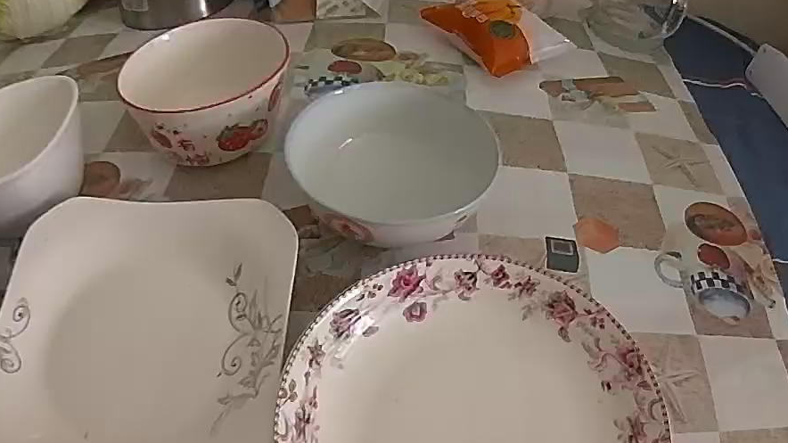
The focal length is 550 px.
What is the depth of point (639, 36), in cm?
45.8
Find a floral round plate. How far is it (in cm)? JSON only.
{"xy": [471, 439], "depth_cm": 25.0}
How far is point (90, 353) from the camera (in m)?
0.257
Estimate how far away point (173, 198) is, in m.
0.326
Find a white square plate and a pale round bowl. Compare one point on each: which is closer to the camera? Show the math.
White square plate: pixel (133, 341), depth ~ 26.3 cm
Pale round bowl: pixel (391, 163), depth ~ 31.7 cm
Depths: 26.3 < 31.7
Answer: white square plate
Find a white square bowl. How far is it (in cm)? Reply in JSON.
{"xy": [8, 159], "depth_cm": 32.8}
